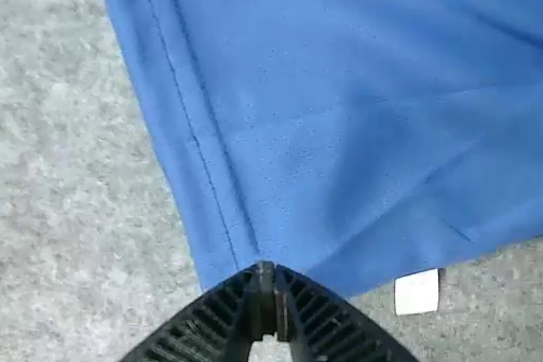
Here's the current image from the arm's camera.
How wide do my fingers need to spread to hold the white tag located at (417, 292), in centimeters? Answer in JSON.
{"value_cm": 1.5}
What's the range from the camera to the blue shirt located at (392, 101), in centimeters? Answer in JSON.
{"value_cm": 15.2}
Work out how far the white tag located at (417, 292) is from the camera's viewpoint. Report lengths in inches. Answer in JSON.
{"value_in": 6.5}
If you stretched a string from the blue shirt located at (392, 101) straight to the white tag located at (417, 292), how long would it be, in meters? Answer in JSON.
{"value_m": 0.064}
